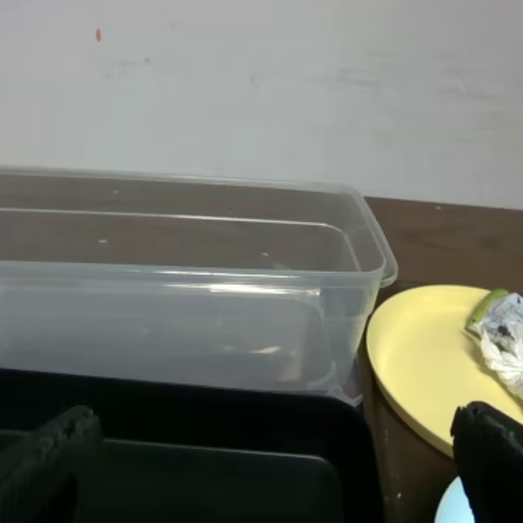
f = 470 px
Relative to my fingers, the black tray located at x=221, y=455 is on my left.
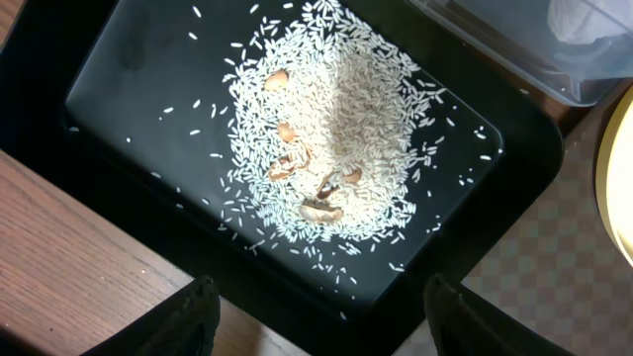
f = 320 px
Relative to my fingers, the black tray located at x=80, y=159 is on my left.
